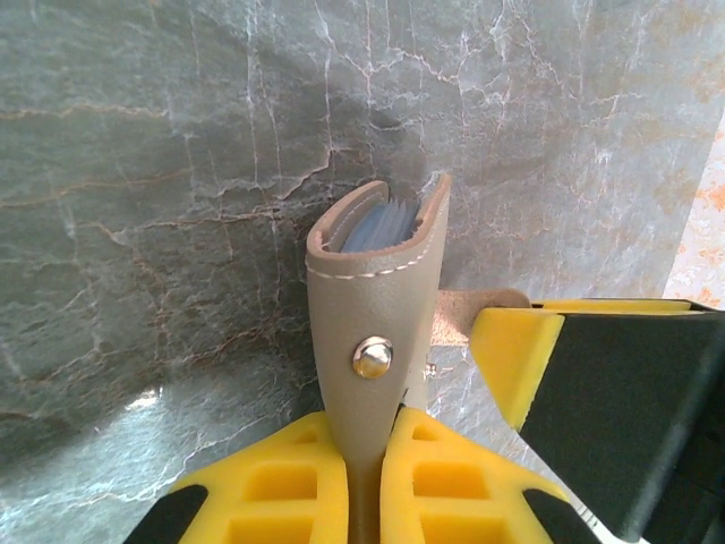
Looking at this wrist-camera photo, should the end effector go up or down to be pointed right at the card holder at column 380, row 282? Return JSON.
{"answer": "up"}
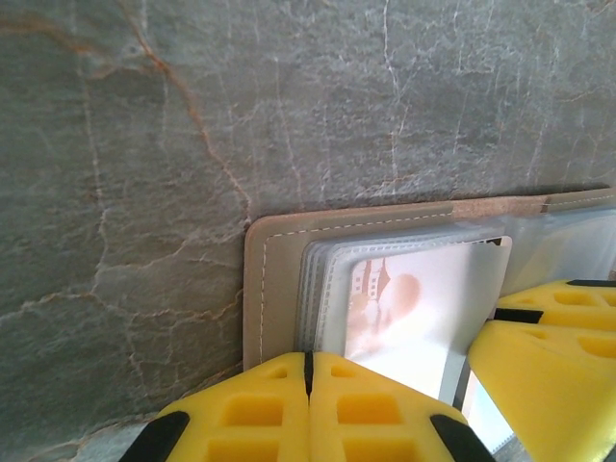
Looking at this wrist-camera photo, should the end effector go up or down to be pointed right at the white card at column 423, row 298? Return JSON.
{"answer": "up"}
